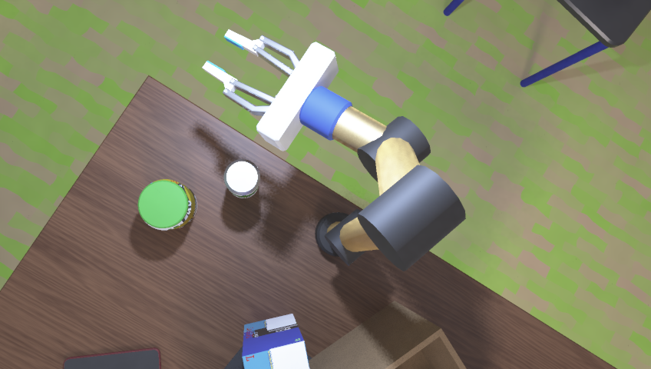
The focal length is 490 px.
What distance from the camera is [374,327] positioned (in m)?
0.815

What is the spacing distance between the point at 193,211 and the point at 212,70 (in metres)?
0.269

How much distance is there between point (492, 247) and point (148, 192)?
4.379 feet

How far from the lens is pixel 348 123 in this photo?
55.9cm

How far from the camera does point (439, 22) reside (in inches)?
69.31

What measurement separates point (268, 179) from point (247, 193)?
0.139 metres

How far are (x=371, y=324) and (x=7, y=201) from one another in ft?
4.150

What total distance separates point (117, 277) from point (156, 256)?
0.228ft

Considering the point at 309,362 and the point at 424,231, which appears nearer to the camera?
the point at 424,231

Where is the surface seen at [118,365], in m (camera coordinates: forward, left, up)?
(0.798, 0.335, -0.292)

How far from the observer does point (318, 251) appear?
866mm

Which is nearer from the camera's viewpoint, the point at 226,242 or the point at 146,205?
the point at 146,205

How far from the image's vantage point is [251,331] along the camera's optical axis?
0.775 meters

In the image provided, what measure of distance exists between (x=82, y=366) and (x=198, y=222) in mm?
289

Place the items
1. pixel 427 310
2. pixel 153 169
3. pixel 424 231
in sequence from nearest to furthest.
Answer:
pixel 424 231 < pixel 153 169 < pixel 427 310

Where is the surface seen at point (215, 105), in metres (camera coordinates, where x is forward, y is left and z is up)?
(1.625, 0.363, 0.259)

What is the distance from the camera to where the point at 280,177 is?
2.835 feet

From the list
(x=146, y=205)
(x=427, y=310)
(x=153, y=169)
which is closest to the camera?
(x=146, y=205)

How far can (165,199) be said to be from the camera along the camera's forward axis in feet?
2.389

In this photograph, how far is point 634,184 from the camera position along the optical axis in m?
1.834

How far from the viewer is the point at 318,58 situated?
1.891 ft

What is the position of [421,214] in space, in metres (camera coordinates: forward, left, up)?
(0.361, -0.070, -0.022)

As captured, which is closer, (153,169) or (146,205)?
(146,205)
